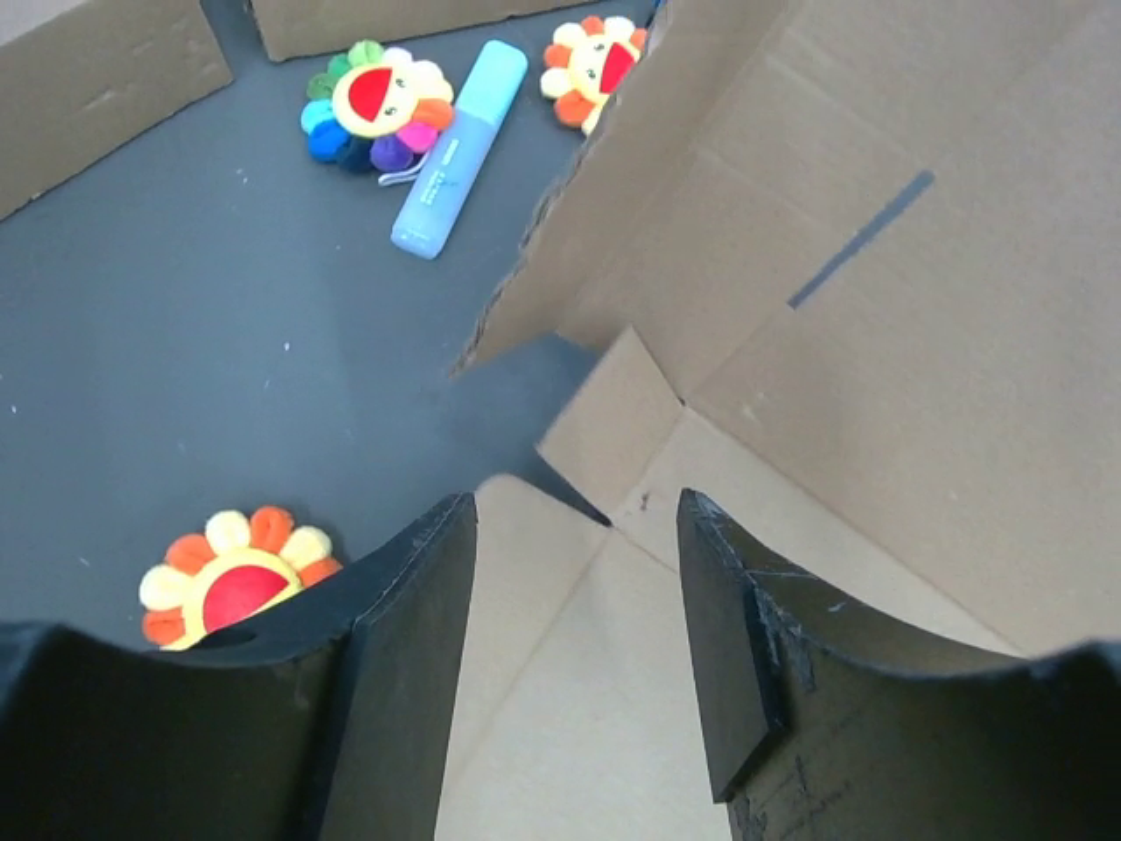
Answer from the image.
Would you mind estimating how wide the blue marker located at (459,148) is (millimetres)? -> Roughly 22 mm.
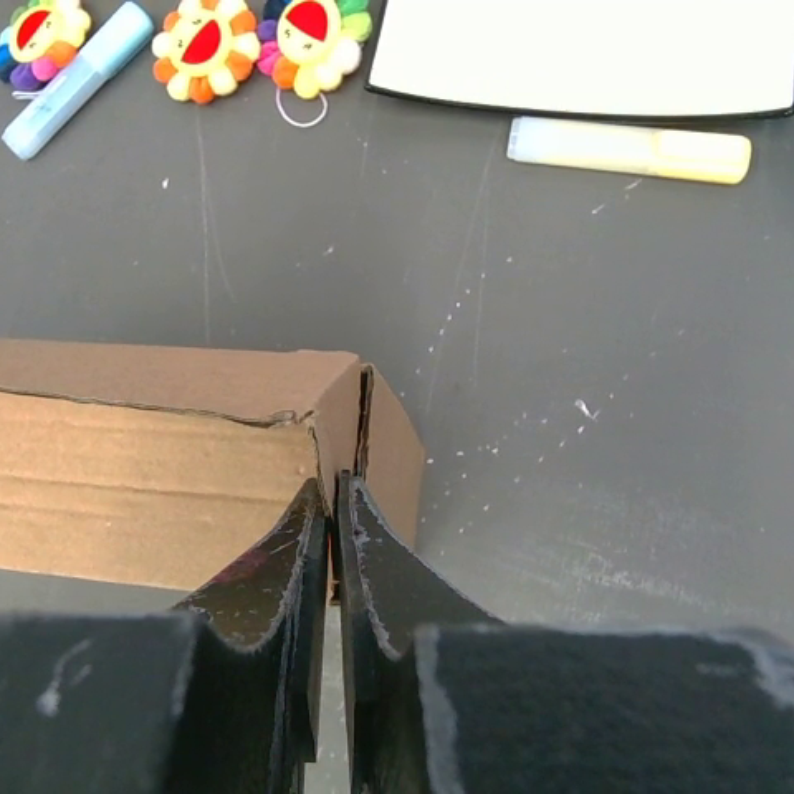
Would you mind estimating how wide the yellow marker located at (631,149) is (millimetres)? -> Roughly 23 mm.
